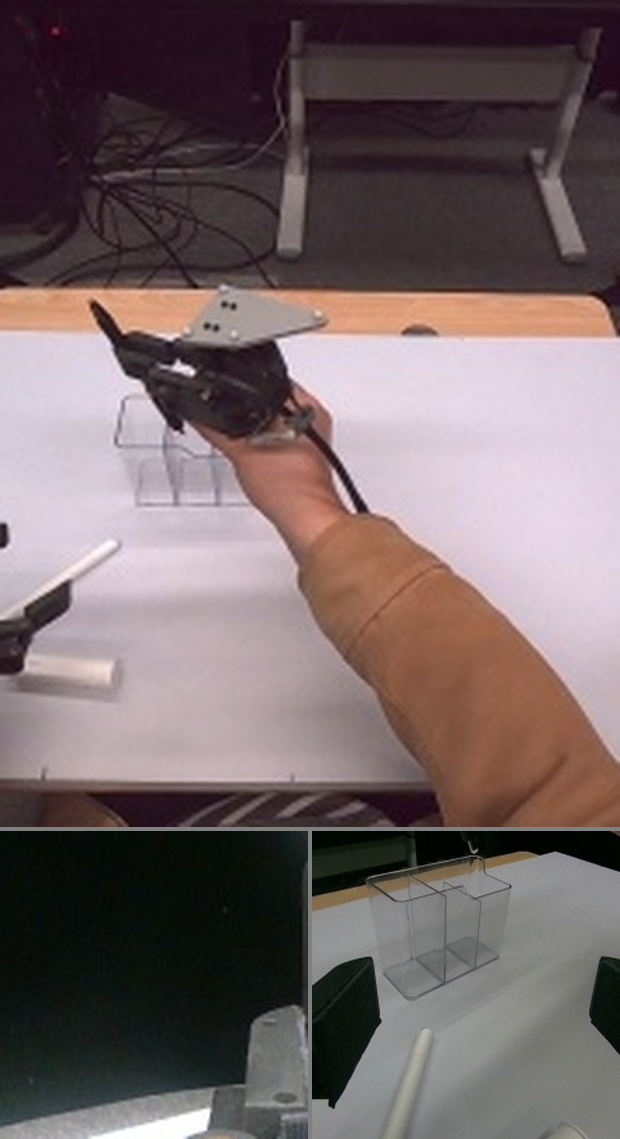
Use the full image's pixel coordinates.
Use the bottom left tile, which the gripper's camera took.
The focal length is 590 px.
<question>distance from camera to the spot at pixel (39, 952)? Roughly is fine.</question>
<answer>~44 inches</answer>
<question>The spot at pixel (271, 954) or the spot at pixel (23, 862): which one is nearer the camera?</question>
<answer>The spot at pixel (23, 862)</answer>
<question>Estimate how far from the lens the spot at pixel (132, 1083) is. Roughly is fine.</question>
<answer>~52 inches</answer>
<question>What's the camera's distance to the spot at pixel (276, 1091)? Roughly is fine.</question>
<answer>~3 inches</answer>
<question>Say whether the spot at pixel (301, 1118) sits closer to the lens than the spot at pixel (26, 973) does. (Y/N)</question>
<answer>Y</answer>
